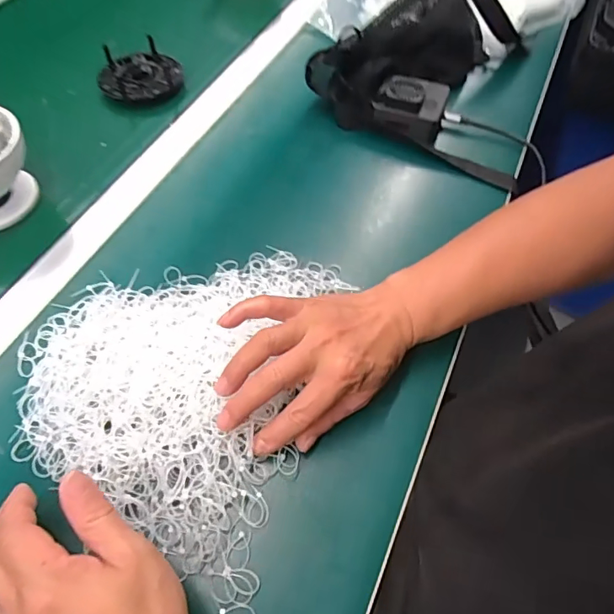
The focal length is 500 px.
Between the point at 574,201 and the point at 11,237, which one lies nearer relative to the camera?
the point at 574,201

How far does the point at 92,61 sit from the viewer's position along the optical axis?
64.1 centimetres

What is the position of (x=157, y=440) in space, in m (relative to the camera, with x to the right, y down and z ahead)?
(-0.109, 0.097, 0.356)

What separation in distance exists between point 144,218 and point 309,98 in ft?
0.78

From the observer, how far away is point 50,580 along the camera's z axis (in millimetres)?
248

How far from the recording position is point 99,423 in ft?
1.18

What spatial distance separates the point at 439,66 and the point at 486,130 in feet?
0.34

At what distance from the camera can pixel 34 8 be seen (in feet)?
2.36

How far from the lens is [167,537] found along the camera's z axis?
33.1 centimetres

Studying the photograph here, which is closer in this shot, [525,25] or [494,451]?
[494,451]

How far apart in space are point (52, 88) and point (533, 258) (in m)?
0.58

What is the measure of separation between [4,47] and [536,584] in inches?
33.20

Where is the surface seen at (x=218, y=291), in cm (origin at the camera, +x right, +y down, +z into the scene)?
(-7.7, -1.3, 43.0)

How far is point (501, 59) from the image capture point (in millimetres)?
681

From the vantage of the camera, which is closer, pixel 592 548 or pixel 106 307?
pixel 592 548

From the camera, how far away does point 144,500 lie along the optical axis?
0.34 m

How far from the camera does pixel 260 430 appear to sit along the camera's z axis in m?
0.36

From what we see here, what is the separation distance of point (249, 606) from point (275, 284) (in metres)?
0.25

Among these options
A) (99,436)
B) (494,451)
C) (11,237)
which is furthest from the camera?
(11,237)

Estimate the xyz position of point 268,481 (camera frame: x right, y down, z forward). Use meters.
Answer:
(-0.028, 0.127, 0.357)

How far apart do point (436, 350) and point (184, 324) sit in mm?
205

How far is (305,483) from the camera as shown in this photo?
1.174 ft

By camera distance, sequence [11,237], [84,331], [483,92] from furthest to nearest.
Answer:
[483,92], [11,237], [84,331]
